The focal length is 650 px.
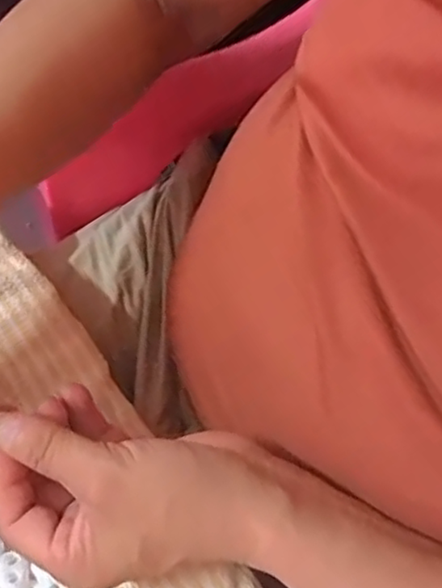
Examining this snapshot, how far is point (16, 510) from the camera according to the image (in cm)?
27.9

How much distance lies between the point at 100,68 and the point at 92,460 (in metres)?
0.239

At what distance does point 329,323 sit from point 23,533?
16.7 cm

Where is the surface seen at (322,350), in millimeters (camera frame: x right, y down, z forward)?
(46, 26, 298)

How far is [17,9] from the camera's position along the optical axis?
0.359 meters

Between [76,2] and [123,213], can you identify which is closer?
[76,2]

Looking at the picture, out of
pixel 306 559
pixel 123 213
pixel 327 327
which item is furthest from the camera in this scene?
pixel 123 213

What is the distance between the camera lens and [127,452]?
26.4 cm

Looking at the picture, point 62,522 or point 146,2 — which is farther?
point 146,2

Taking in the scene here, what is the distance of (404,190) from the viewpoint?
274 millimetres

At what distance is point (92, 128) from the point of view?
0.402 m

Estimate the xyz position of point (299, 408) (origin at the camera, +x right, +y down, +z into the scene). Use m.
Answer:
(0.037, 0.055, 0.306)

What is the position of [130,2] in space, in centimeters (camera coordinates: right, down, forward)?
(-5.1, -16.3, 37.9)

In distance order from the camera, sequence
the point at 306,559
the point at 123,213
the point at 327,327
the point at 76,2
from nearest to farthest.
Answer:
the point at 306,559 → the point at 327,327 → the point at 76,2 → the point at 123,213

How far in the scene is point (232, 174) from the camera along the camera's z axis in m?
0.376

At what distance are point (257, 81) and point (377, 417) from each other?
1.001 feet

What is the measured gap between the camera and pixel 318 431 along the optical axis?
0.301m

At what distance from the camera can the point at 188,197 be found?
0.470 meters

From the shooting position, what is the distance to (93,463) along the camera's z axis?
0.846 ft

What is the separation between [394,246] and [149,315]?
19.6cm

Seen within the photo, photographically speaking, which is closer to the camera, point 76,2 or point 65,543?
point 65,543

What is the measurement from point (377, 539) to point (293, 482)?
0.043m

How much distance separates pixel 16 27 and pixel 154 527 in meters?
0.270
